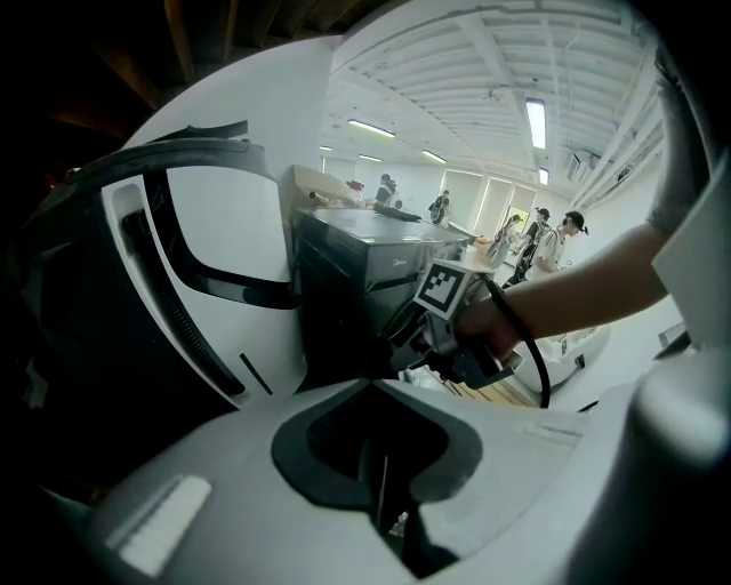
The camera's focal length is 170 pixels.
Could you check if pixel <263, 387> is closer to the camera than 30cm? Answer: no
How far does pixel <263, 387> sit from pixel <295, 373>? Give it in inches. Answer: around 5.8in
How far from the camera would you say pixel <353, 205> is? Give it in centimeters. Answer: around 108.7cm
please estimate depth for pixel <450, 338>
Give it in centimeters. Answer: around 18.1cm
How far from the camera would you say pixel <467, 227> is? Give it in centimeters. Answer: around 446.1cm
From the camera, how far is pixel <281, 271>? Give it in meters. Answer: around 0.437m
